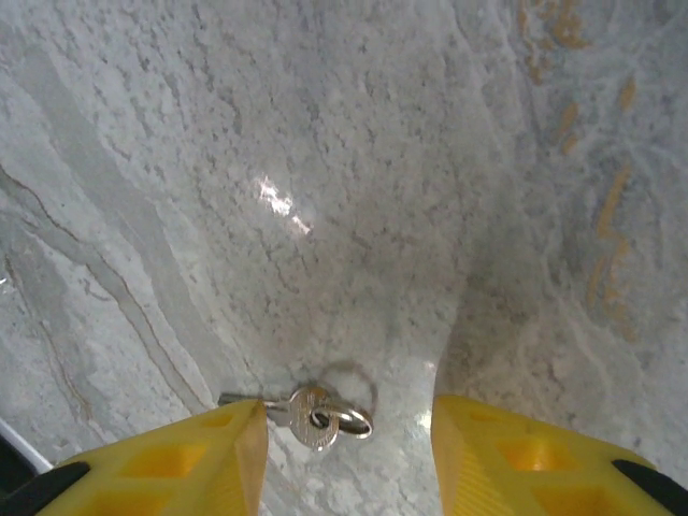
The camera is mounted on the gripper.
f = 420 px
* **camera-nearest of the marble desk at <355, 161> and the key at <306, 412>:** the marble desk
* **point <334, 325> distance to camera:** 9.6 cm
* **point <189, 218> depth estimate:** 9.6 cm
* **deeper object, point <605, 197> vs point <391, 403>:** point <391, 403>
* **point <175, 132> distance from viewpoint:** 9.0 cm
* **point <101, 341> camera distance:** 11.6 cm
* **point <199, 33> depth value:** 8.2 cm
